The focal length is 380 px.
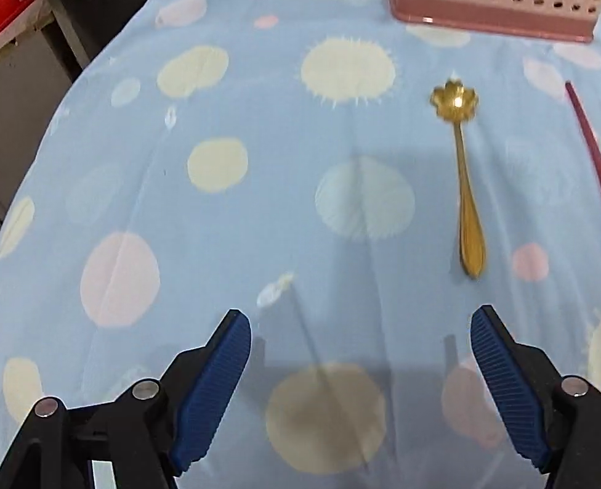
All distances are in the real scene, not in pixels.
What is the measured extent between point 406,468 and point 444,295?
75 mm

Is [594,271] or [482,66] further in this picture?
[482,66]

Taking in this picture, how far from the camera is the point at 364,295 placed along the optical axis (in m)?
0.159

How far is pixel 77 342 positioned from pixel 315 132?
167mm

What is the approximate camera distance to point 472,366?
13.9 centimetres

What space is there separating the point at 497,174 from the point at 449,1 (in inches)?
5.90

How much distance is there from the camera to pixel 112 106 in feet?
0.747

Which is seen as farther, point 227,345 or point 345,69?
point 345,69

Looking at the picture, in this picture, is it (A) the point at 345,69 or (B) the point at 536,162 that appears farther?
(A) the point at 345,69

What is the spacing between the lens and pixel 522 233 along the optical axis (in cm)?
16.0

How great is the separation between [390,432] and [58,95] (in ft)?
2.145

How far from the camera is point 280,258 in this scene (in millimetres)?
171

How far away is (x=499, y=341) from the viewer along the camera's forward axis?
0.297 feet

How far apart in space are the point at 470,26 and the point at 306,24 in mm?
127

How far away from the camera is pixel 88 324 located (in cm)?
16.3

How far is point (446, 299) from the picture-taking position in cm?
15.3

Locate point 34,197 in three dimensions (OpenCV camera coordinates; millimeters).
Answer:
(-177, -26, 204)

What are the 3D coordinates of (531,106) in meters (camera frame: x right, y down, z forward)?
(0.143, -0.085, 0.193)

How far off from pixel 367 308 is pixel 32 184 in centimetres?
22.9

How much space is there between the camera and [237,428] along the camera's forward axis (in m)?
0.139

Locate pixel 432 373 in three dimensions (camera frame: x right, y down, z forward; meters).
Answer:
(0.051, 0.053, 0.140)

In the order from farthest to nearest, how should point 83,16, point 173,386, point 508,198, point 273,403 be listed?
point 83,16 > point 508,198 > point 273,403 > point 173,386

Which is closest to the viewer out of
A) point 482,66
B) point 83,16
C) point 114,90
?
point 482,66
